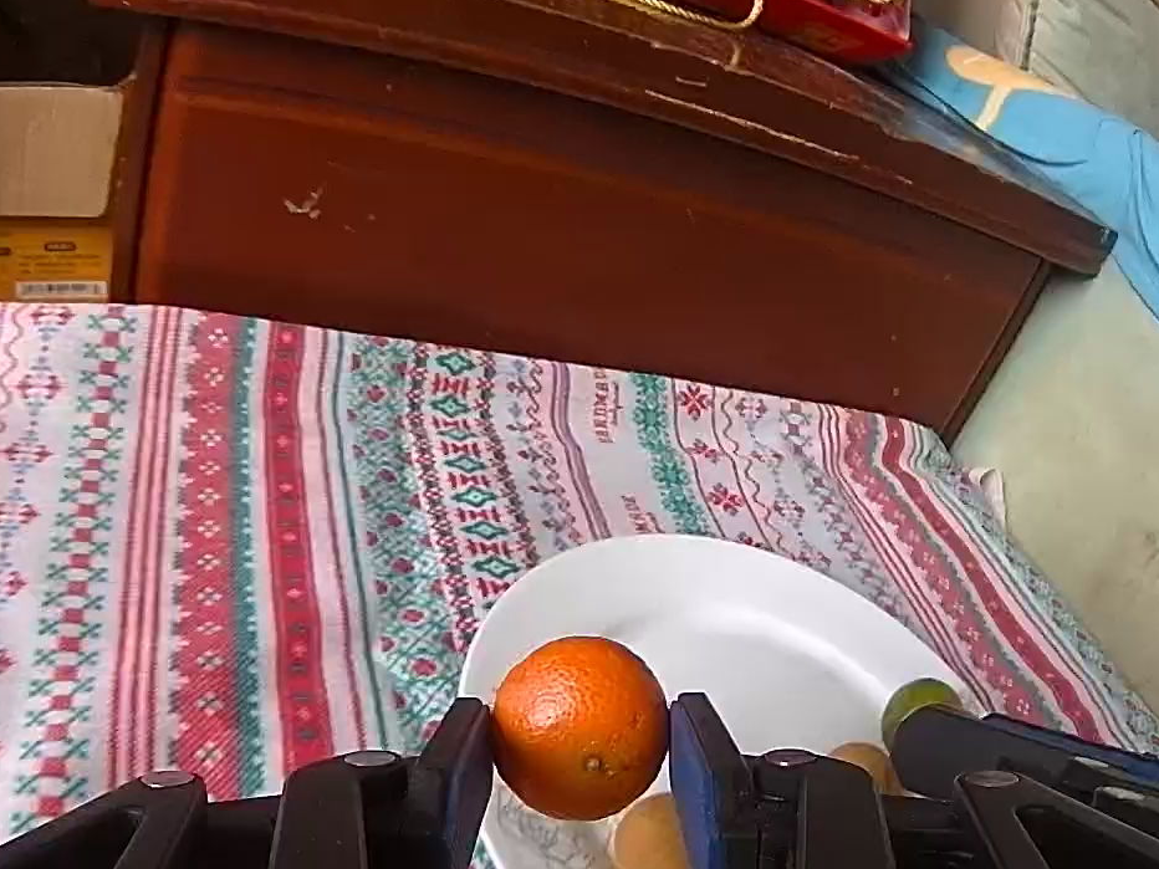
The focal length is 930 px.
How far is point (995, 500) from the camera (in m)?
0.49
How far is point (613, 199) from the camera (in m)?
0.37
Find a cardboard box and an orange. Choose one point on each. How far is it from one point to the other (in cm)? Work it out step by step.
Cardboard box: at (1, 105), depth ≈ 36.9 cm
Orange: at (582, 716), depth ≈ 14.3 cm
Gap across the image ≈ 37.5 cm
Depth gap = 36.9 - 14.3 = 22.6 cm
Straight-line distance = √(gap across the image² + depth gap²) = √(37.5² + 22.6²) = 43.8 cm
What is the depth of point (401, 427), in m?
0.36
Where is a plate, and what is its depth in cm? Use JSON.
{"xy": [796, 660], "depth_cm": 32.9}
